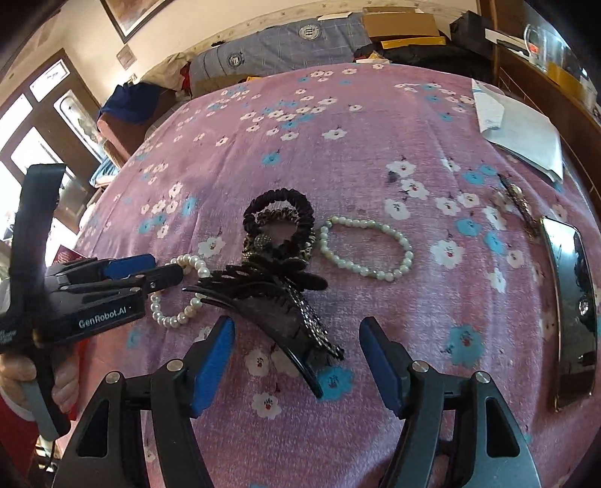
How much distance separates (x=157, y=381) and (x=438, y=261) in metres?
0.17

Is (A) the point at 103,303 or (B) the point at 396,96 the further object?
(B) the point at 396,96

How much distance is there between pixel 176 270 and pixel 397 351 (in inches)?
7.03

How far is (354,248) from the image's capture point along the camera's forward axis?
0.16m

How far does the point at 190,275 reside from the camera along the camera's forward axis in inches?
7.38

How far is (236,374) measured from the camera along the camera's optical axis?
0.14 metres

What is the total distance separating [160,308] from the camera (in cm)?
18.0

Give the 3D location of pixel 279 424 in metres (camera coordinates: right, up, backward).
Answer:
(-0.011, -0.101, -0.114)

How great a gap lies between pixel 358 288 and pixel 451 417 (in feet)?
0.35

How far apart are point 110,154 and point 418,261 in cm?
212.5

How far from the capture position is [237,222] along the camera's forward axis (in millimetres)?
200

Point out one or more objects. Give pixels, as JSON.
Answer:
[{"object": "dark phone", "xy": [571, 300]}, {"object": "thinner pearl bracelet", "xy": [366, 248]}, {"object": "thin hair pin", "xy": [520, 205]}]

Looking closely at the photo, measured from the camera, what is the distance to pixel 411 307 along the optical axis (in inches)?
5.04

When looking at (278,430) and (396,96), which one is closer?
(278,430)

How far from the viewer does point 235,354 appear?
5.66 inches

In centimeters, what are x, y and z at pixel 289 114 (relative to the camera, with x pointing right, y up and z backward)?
(-1.0, 20.5, -28.1)

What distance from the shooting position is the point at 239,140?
0.913 feet

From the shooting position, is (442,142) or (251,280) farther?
(442,142)
